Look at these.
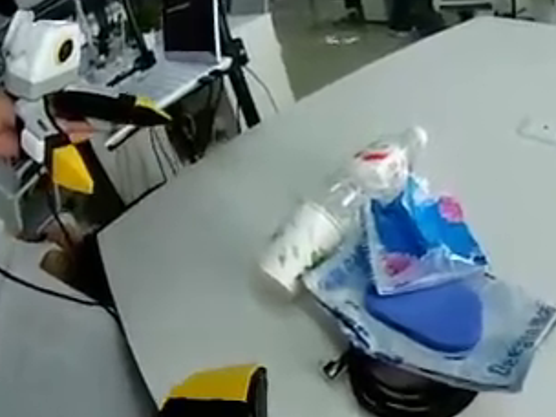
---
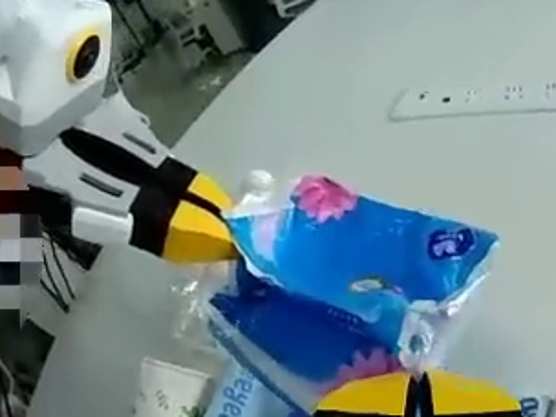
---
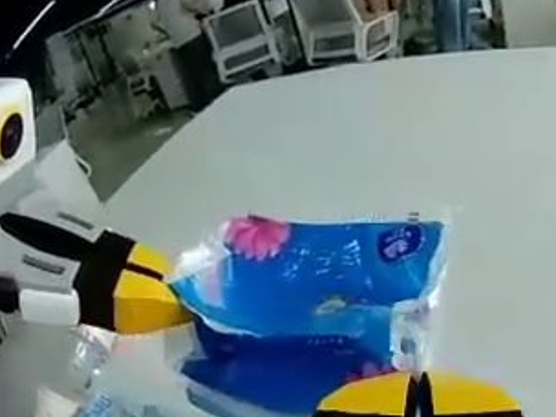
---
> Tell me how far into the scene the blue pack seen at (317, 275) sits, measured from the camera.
16.8 cm
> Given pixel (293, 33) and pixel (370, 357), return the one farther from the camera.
pixel (293, 33)
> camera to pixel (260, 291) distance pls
17.7 cm
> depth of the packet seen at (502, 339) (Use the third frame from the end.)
23.5 cm
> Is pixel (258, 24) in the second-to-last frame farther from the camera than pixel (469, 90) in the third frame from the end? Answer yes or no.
yes
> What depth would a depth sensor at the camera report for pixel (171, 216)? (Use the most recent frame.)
64.2 cm
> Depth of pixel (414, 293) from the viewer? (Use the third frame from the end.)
30.5 cm
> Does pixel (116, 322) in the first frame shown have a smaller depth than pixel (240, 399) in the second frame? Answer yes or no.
no
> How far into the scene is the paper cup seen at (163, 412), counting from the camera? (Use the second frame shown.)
23.4 cm
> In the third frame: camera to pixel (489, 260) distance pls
31.6 cm
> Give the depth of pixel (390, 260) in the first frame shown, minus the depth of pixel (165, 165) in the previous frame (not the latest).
11.2 cm
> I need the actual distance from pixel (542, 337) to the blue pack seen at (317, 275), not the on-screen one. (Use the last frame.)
20.6 cm
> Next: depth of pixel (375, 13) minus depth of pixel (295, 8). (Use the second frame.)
-191.8 cm
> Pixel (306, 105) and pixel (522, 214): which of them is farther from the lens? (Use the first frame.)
pixel (306, 105)
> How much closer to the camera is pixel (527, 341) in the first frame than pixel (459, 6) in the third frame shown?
184.6 cm
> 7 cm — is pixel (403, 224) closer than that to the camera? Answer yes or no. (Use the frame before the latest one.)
no
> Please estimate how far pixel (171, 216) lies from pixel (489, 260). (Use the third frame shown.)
50.0 cm
